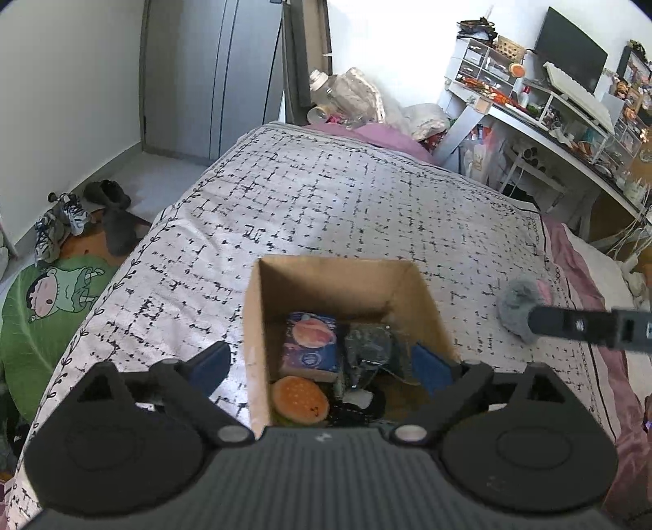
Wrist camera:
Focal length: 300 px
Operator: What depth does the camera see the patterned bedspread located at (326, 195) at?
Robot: Approximately 51.1 cm.
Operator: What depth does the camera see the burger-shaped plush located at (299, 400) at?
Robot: Approximately 23.1 cm.
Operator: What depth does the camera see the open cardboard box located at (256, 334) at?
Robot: Approximately 21.8 cm.
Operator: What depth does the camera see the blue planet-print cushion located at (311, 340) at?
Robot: Approximately 28.2 cm.
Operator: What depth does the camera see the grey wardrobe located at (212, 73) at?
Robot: Approximately 106.5 cm.
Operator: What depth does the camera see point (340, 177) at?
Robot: Approximately 56.1 cm.
